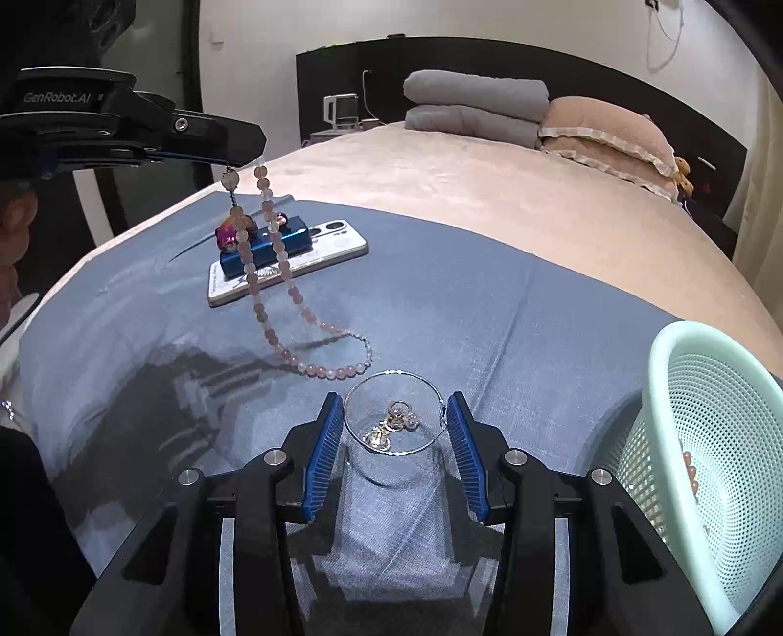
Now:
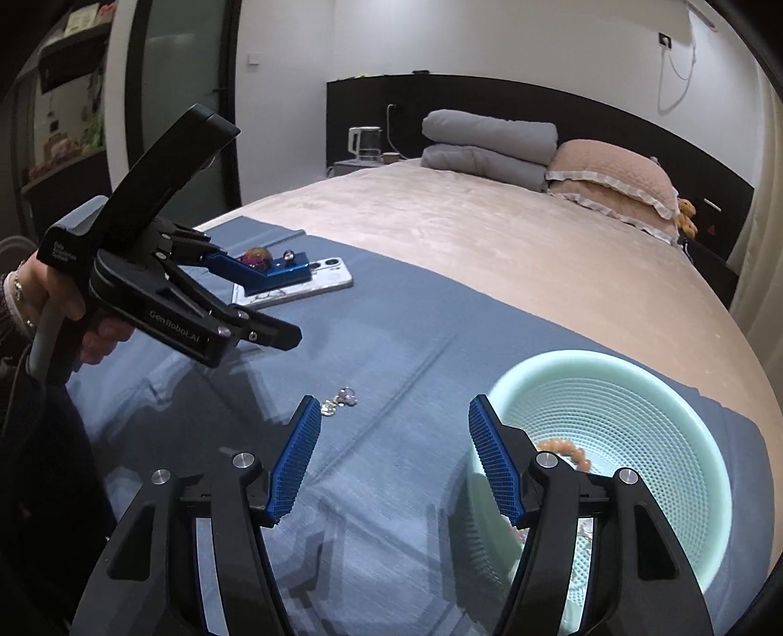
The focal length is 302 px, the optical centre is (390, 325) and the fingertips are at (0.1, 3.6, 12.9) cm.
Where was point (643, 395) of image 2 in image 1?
[740, 372]
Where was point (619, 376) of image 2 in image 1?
[724, 353]
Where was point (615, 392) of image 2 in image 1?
[719, 370]
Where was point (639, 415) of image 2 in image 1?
[734, 393]
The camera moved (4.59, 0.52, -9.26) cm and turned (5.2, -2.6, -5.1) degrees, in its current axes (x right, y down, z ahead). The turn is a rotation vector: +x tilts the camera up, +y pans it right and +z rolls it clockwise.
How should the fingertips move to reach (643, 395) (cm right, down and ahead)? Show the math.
Match in image 1: (740, 372)
Lens distortion: too large to triangulate
Depth by eye: about 17.4 cm
Right of the camera: about 20.5 cm
Down from the camera: about 5.6 cm
Offset = (right, down, depth) - fingertips = (20.5, 5.6, 17.4) - (0.1, 3.6, 12.9) = (20.4, 2.0, 4.5) cm
Between the fingers? no
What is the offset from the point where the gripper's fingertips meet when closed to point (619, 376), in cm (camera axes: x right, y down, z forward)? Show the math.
Match in image 1: (724, 353)
Lens distortion: too large to triangulate
Depth by eye: about 18.7 cm
Right of the camera: about 18.4 cm
Down from the camera: about 4.1 cm
Offset = (right, down, depth) - fingertips = (18.4, 4.1, 18.7) - (0.1, 3.6, 12.9) = (18.3, 0.5, 5.8) cm
Between the fingers? no
